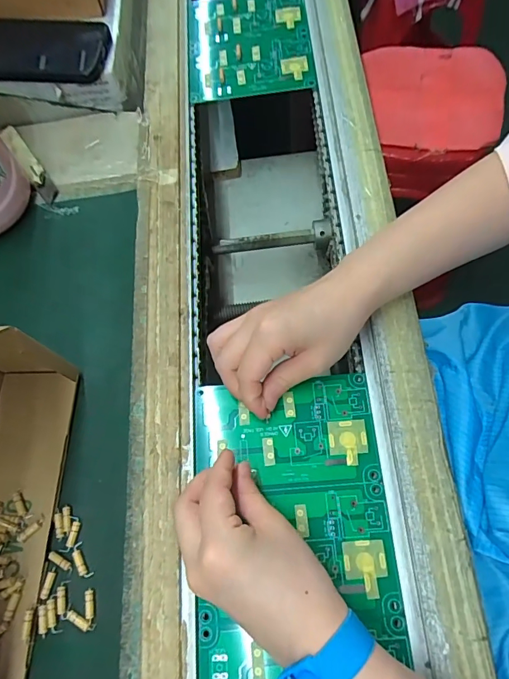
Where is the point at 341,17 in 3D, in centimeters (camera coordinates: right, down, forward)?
(9.4, -34.4, 47.9)

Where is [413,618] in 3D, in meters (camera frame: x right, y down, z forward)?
(0.103, 0.181, 0.260)

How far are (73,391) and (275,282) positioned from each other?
268 millimetres

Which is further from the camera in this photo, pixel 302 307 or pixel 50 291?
pixel 50 291

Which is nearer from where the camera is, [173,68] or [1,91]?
[1,91]

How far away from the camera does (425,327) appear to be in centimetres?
48.2

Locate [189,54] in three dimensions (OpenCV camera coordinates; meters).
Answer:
(-0.073, -0.320, 0.502)

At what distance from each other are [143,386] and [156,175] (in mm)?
214

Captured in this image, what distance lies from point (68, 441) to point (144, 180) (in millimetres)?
252

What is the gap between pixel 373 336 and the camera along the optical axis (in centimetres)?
33.8

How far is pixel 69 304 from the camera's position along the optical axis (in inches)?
14.77

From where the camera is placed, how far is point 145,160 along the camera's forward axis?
43.1cm

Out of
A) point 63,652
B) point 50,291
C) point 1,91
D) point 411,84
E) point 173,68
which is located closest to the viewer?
point 63,652

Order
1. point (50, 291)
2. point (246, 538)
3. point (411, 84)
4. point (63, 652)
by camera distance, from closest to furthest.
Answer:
point (246, 538) < point (63, 652) < point (50, 291) < point (411, 84)

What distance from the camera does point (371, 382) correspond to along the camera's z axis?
327 mm

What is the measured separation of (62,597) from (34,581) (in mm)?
23

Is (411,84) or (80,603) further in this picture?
(411,84)

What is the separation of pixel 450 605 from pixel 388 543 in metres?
0.050

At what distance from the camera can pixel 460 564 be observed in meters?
0.265

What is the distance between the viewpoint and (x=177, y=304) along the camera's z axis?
1.194 ft

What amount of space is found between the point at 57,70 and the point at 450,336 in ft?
1.595

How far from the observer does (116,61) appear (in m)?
0.455

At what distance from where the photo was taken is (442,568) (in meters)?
0.264
